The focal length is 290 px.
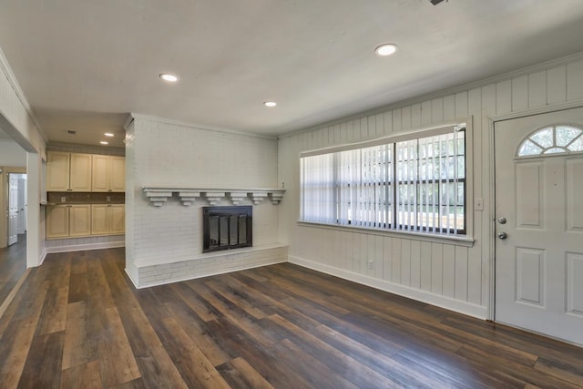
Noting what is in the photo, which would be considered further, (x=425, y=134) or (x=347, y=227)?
(x=347, y=227)

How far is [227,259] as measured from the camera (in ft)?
15.8

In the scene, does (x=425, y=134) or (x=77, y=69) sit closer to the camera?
(x=77, y=69)

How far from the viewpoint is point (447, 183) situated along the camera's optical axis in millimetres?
3242

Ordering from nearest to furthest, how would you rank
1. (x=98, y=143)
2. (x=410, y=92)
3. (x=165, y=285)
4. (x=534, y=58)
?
(x=534, y=58), (x=410, y=92), (x=165, y=285), (x=98, y=143)

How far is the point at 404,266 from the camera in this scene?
12.1 feet

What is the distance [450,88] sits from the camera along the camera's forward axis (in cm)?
319

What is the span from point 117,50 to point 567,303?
4.45m

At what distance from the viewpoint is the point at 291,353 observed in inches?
91.8

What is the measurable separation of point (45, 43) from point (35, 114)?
2646 millimetres

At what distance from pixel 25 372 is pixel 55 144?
6070mm

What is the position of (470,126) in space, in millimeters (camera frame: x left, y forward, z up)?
(-1925, 3070, 735)

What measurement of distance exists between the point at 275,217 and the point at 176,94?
10.1ft

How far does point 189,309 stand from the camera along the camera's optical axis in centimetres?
323

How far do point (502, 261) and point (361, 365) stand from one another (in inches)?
73.2

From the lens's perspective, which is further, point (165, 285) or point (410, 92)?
point (165, 285)

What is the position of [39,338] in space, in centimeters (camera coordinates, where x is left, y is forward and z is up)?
(226, 257, -129)

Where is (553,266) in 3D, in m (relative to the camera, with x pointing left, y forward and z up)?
(-2.38, 2.59, -0.65)

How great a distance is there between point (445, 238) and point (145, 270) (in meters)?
3.91

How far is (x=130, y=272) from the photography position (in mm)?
4453

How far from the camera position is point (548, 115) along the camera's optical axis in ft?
8.54

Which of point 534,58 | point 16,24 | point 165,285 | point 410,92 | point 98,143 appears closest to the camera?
point 16,24

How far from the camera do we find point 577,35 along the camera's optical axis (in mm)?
2176
